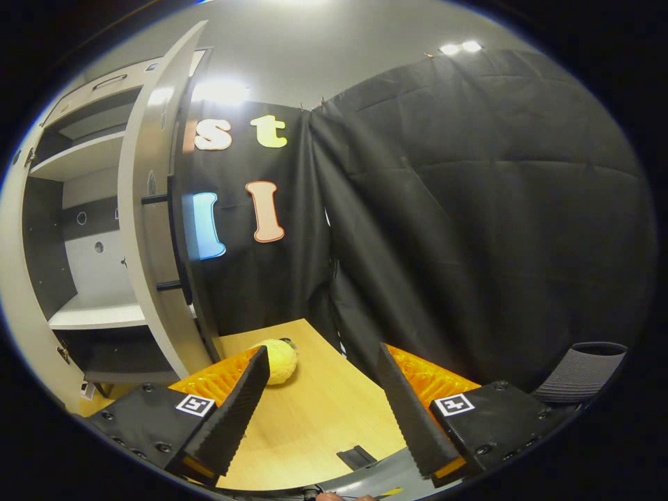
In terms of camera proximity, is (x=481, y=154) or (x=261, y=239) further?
(x=261, y=239)

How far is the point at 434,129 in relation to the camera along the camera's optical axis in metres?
0.578

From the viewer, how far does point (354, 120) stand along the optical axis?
83.7cm

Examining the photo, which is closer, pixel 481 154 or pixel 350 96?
pixel 481 154

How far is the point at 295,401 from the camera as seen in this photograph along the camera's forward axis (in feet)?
1.522

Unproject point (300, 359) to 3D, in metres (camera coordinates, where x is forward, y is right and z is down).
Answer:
(0.658, -0.108, 0.415)

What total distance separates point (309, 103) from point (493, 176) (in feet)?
4.190

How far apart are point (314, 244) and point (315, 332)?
0.453 meters

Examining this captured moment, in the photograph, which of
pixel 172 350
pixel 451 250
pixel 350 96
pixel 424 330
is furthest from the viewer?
pixel 350 96

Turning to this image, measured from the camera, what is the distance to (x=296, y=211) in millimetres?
1007

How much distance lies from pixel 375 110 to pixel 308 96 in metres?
0.784

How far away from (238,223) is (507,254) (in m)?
0.938

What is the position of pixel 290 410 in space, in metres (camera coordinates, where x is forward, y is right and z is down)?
(0.427, -0.108, 0.473)

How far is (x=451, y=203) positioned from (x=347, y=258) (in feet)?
1.711

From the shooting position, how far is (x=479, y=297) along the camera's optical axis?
0.561 meters

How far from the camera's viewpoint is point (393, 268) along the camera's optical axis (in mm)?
809

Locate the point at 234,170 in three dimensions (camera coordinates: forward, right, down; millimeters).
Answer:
(831, -426, -393)

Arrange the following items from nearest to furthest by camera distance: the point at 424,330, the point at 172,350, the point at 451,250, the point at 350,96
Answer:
the point at 172,350
the point at 451,250
the point at 424,330
the point at 350,96

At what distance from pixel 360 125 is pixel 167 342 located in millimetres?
1016

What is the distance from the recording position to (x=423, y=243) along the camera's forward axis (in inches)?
27.26

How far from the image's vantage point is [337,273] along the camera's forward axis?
105.2 centimetres

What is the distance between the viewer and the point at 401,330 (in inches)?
30.07

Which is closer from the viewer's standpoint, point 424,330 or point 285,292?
point 424,330
